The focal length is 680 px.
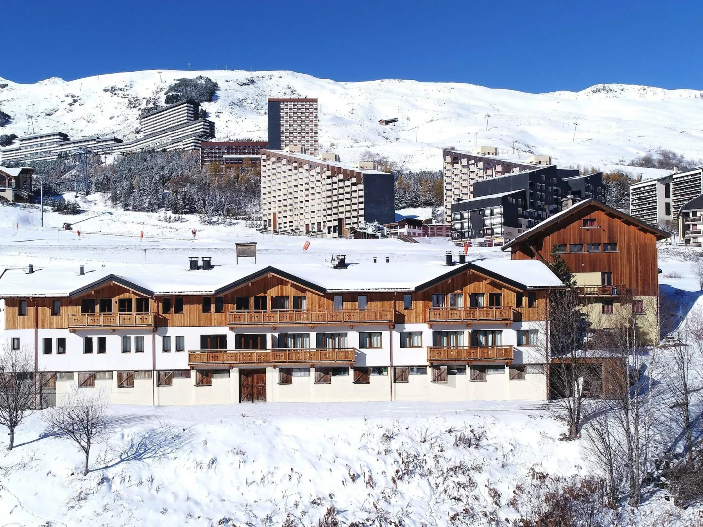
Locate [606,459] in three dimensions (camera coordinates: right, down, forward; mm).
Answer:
(10990, 8456, 28978)

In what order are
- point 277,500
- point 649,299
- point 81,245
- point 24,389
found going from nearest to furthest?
point 277,500 < point 24,389 < point 649,299 < point 81,245

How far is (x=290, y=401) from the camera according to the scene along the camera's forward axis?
3577 cm

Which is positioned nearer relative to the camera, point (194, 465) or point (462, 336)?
point (194, 465)

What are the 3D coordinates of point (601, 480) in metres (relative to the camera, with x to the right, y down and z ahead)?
(10.72, 9.31, 28.87)

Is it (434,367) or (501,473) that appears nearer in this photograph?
(501,473)

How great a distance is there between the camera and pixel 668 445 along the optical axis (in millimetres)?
30976

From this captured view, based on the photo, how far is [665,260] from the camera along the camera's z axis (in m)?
72.1

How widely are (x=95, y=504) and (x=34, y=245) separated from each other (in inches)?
1906

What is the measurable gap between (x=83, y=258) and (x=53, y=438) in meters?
35.7

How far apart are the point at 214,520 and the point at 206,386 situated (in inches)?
403

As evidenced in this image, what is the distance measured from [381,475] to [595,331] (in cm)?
1554

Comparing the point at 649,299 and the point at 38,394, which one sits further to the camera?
the point at 649,299

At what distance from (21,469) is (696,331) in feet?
117

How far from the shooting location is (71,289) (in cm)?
3573

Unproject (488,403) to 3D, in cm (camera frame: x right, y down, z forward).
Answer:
(715, 732, 3522)

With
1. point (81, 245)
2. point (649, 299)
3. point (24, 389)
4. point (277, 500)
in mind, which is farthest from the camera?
point (81, 245)

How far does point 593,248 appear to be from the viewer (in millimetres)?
45346

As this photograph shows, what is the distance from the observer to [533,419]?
32.4 metres

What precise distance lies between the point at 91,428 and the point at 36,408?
7.35 meters

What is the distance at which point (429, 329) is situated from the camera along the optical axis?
36.3m

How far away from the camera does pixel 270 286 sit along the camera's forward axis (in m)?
36.5

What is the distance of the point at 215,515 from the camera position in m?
26.9
